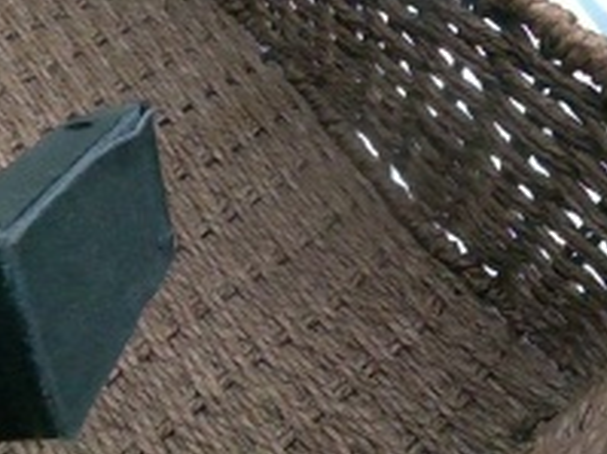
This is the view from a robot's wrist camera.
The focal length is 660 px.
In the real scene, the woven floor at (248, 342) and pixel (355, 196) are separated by 7 centimeters, point to point.
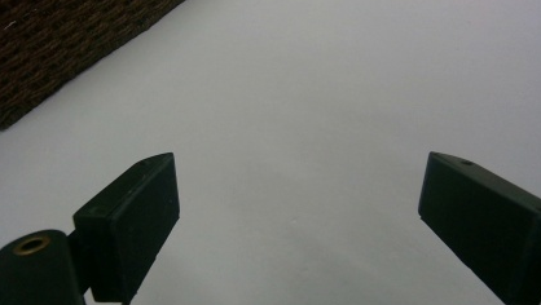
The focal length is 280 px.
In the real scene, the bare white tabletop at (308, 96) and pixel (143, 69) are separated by 18 centimeters, point to point.
